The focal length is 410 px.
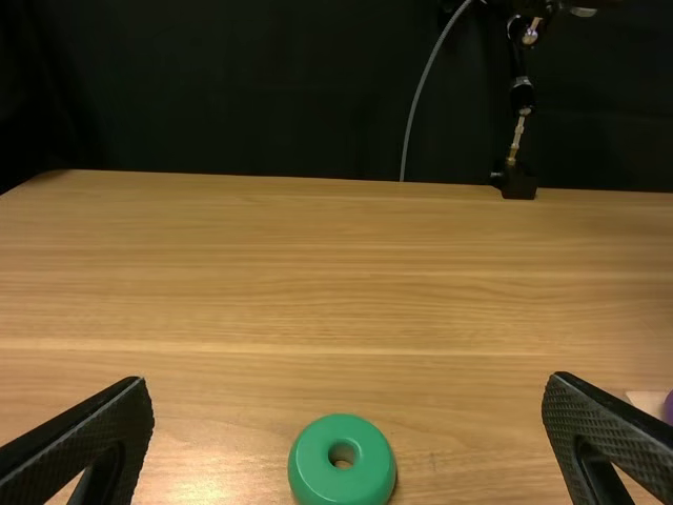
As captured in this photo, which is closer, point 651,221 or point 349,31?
point 651,221

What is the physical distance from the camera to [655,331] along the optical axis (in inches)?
13.62

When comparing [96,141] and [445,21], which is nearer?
[445,21]

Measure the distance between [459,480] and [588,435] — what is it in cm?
19.1

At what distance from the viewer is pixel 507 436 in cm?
25.4

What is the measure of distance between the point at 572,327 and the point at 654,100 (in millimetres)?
558

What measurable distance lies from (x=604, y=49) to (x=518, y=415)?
0.64m

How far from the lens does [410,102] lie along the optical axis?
0.65 metres

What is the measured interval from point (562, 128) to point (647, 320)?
449 millimetres

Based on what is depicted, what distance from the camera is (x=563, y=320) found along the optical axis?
0.35 metres

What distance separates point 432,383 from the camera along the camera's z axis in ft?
0.94

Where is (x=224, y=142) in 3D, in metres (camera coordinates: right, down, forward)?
(-0.188, -0.176, 0.670)

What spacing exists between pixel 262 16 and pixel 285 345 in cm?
49.5

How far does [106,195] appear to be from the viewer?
0.52 meters

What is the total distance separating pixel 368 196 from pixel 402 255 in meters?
0.15

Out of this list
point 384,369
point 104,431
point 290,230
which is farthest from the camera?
point 290,230

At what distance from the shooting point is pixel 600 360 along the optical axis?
1.031 feet

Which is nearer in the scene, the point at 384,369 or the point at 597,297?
the point at 384,369

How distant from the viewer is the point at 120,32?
585 mm

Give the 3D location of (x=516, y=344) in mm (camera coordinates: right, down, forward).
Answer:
(140, 75, 324)

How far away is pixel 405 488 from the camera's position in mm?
223

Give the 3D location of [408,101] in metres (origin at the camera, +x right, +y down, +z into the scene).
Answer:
(0.108, -0.236, 0.650)

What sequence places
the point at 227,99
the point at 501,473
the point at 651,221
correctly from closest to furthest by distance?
the point at 501,473 < the point at 651,221 < the point at 227,99
